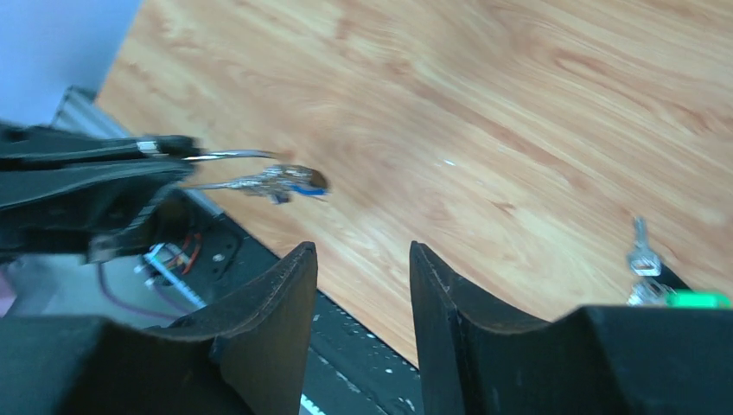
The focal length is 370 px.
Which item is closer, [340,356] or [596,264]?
[596,264]

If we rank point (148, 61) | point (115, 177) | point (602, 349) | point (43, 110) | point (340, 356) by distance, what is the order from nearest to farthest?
1. point (602, 349)
2. point (115, 177)
3. point (340, 356)
4. point (148, 61)
5. point (43, 110)

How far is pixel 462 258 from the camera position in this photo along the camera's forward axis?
403 millimetres

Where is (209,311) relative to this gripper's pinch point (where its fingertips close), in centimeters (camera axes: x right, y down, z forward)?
(-2.8, 0.5, -6.9)

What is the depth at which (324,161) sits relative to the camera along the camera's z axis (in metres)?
0.46

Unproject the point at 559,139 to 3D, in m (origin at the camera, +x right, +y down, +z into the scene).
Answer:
(0.200, -0.067, 0.375)

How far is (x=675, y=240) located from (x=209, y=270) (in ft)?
1.73

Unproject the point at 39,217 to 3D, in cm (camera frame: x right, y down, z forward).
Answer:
(-16.9, 0.6, 19.2)

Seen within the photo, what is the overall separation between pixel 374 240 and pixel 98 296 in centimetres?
45.2

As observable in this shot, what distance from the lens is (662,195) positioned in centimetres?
34.7

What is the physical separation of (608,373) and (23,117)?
2.561ft

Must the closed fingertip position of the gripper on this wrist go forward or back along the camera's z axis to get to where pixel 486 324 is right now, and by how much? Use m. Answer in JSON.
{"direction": "back", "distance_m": 0.083}

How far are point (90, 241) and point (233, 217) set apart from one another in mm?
271

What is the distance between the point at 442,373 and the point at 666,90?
402mm

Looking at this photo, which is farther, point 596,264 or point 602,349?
point 596,264

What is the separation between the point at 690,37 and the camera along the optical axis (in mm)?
341

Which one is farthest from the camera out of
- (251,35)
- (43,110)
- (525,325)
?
(43,110)

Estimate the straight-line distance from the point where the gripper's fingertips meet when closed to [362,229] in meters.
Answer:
0.29

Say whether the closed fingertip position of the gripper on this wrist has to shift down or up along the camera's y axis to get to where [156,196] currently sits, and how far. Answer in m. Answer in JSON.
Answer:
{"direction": "up", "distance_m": 0.023}

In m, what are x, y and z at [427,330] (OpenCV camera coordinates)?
(0.018, 0.035, 0.104)

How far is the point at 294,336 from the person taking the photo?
103 mm

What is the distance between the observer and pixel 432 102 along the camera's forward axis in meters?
0.41

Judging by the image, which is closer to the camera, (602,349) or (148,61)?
(602,349)

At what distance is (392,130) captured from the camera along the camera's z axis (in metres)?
0.43

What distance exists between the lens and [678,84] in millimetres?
343

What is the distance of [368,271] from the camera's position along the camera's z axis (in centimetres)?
43.7

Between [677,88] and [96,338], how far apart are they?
0.46 m
